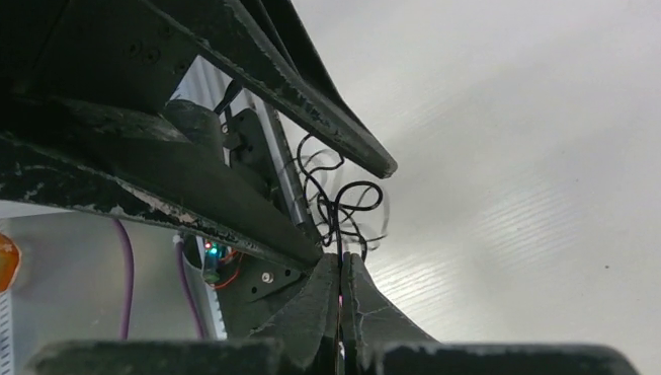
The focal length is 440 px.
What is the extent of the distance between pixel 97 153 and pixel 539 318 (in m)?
0.300

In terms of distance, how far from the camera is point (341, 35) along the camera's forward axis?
0.455m

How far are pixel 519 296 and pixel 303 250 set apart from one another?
0.237 m

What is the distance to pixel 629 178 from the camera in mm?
298

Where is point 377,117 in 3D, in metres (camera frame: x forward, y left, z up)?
(0.410, -0.044, 0.065)

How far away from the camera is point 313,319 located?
0.285 ft

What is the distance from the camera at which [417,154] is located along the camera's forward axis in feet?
1.248

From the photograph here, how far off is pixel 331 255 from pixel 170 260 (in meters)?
0.394

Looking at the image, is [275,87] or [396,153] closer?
[275,87]

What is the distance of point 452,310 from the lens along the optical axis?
1.086ft

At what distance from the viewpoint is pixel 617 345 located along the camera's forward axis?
27.5 centimetres

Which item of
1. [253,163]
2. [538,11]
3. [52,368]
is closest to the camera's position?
[52,368]

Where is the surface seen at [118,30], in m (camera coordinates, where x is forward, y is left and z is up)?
(0.124, 0.058, 0.043)

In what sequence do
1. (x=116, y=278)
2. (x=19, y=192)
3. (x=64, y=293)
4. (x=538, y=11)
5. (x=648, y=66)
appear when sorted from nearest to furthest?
(x=19, y=192), (x=648, y=66), (x=538, y=11), (x=116, y=278), (x=64, y=293)

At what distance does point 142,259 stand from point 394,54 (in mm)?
360

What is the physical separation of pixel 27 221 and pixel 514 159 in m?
0.664

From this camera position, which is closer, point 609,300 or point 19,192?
point 19,192

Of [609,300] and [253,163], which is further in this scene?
[253,163]

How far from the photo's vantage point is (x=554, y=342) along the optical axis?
0.961 feet

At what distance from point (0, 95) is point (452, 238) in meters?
0.305

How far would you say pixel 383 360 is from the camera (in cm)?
3.3

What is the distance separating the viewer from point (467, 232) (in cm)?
34.2

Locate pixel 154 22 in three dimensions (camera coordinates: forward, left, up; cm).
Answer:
(13.2, 5.1, 4.8)
